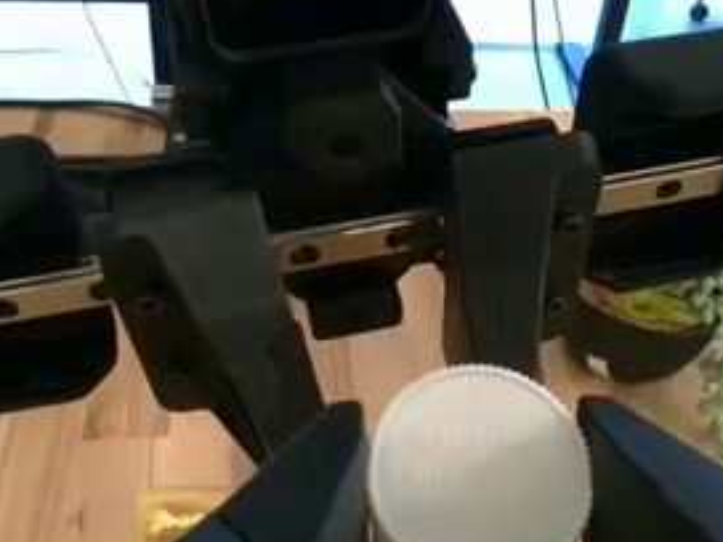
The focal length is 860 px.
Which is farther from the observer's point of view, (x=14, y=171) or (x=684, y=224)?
(x=684, y=224)

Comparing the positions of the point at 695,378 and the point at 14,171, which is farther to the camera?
the point at 695,378

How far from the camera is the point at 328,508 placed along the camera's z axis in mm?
77

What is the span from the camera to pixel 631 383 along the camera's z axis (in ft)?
1.644

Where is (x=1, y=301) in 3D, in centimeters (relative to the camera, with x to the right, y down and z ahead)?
(-7.0, 0.6, 17.1)

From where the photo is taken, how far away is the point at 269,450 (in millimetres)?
152

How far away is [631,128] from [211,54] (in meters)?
0.091

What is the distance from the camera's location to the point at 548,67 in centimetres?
287.1

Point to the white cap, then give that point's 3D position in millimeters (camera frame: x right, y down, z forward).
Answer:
[466, 471], at (12, 22, 95)

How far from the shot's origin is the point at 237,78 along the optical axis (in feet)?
0.562

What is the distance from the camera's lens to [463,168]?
174 millimetres

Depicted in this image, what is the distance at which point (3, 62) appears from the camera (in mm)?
2238

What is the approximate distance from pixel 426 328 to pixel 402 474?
44.2cm

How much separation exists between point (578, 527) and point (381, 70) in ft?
0.369

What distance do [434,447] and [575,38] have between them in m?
3.143

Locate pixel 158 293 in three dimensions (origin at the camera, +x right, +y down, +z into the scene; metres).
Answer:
(-0.038, 0.004, 0.166)

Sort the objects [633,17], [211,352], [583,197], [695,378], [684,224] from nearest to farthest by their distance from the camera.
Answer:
[211,352] < [583,197] < [684,224] < [695,378] < [633,17]

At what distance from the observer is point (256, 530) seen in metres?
0.071
